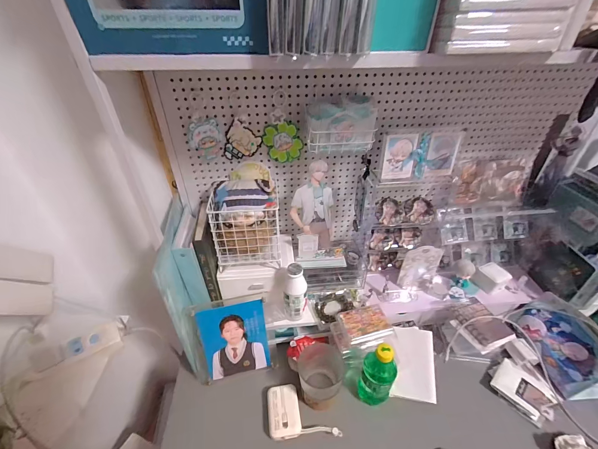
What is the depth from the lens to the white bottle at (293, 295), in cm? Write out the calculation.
Edge pixels: (297, 262), (292, 320)
Physical span across the view ≈ 12.4 cm
Span in the image = √((297 − 292)² + (320 − 262)²) = 58 px
Focal length ≈ 280 px
Depth = focal length × physical span / span in the image = 280 × 12.4 / 58 = 59.9 cm
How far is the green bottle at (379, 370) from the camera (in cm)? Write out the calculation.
Edge pixels: (387, 343), (369, 405)
Physical span across the view ≈ 12.0 cm
Span in the image = √((387 − 369)² + (405 − 343)²) = 65 px
Depth = focal length × physical span / span in the image = 280 × 12.0 / 65 = 51.7 cm
